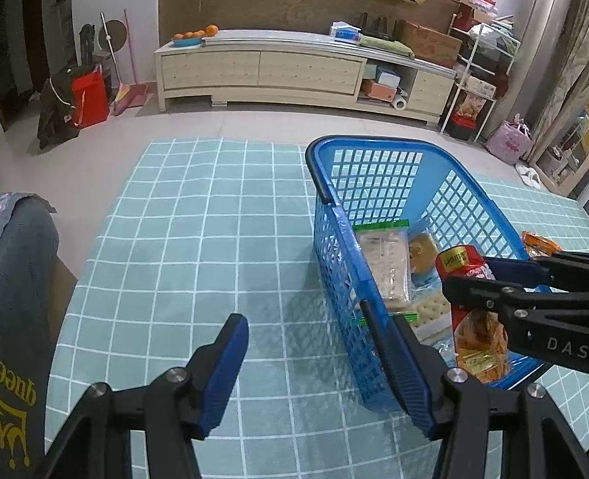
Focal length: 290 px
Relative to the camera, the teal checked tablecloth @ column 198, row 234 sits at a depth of 35 centimetres.
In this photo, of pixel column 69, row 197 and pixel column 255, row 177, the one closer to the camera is pixel column 255, row 177.
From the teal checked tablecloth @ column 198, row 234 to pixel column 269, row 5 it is 160 centimetres.
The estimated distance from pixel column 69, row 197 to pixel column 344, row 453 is 135 centimetres.
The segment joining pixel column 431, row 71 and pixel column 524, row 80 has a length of 68 centimetres.
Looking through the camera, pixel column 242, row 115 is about 139 centimetres away.
